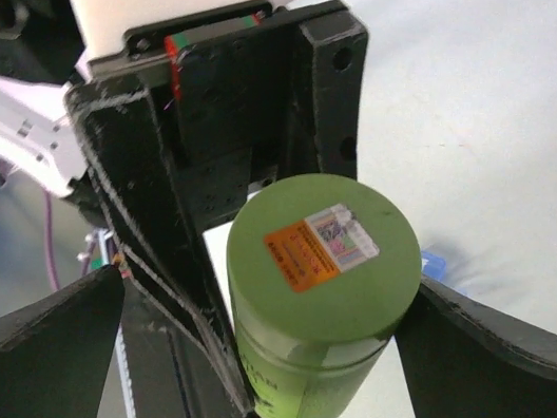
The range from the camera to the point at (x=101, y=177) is 12.9 cm.
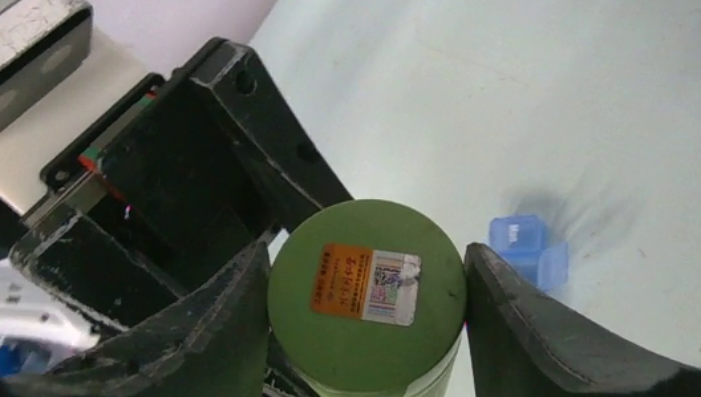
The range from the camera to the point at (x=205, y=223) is 20.8 cm.
